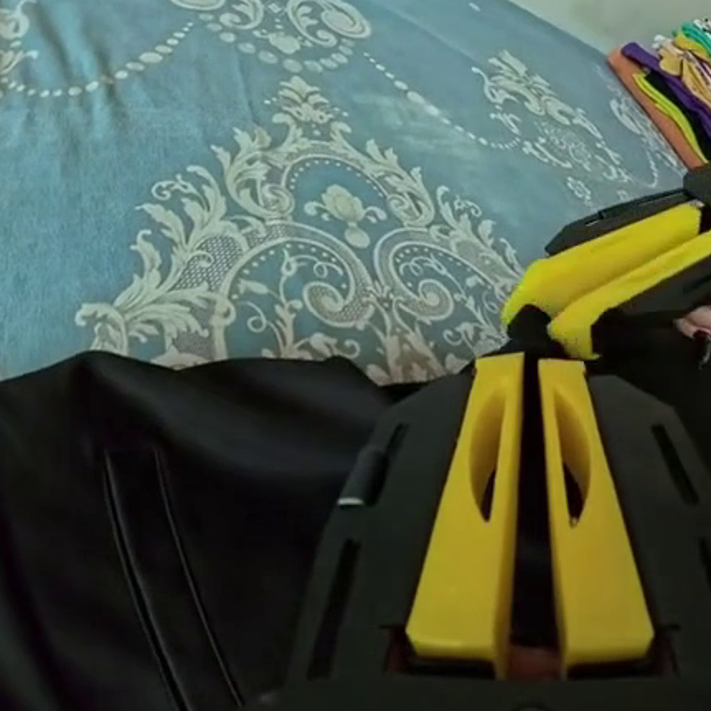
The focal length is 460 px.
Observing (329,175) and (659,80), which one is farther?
(659,80)

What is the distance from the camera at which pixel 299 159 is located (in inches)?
18.99

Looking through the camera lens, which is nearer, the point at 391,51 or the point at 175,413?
the point at 175,413

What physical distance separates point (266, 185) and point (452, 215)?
213 mm

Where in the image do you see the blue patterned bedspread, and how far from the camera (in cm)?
(230,117), 47.7 cm

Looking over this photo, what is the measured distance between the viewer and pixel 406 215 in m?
0.50

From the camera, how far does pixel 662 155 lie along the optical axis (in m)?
0.97

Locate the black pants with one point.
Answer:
(45, 561)

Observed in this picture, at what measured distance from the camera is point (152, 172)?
41.3 centimetres

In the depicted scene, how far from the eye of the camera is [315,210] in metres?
0.46

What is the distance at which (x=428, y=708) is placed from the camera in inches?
1.89

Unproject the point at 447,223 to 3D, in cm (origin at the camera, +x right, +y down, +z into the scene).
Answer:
(9.8, -15.0, 51.2)

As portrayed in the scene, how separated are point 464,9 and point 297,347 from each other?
3.102 feet

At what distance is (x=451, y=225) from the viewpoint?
513 millimetres

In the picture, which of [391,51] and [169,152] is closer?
[169,152]

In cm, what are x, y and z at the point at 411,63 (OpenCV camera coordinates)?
(5.6, -46.3, 66.9)

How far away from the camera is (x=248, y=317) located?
1.236ft

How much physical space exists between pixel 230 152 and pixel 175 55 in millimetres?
189

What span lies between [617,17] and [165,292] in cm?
160.0
